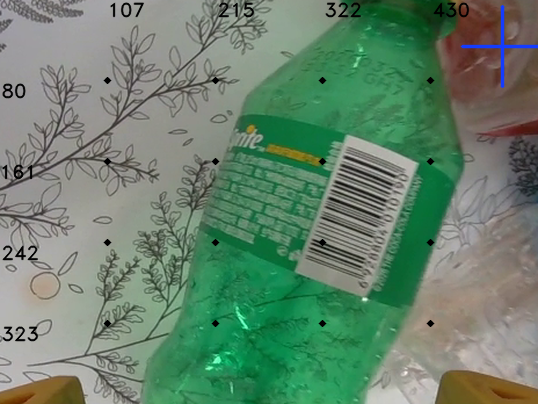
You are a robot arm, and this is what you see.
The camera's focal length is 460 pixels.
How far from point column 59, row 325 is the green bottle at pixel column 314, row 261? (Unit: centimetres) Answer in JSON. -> {"estimate_cm": 9.5}
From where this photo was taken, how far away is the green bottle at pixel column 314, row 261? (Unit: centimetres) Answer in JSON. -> {"estimate_cm": 9.7}
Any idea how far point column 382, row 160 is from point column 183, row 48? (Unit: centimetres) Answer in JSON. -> {"estimate_cm": 8.4}
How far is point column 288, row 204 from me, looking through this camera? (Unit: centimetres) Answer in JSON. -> {"estimate_cm": 9.8}
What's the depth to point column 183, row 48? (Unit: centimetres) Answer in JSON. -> {"estimate_cm": 15.0}
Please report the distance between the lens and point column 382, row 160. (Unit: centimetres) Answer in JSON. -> {"estimate_cm": 9.8}
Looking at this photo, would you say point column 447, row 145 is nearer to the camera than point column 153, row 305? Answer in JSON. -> {"estimate": true}
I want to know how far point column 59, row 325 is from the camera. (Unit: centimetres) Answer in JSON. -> {"estimate_cm": 14.4}
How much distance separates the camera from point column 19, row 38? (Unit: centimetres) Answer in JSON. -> {"estimate_cm": 14.0}
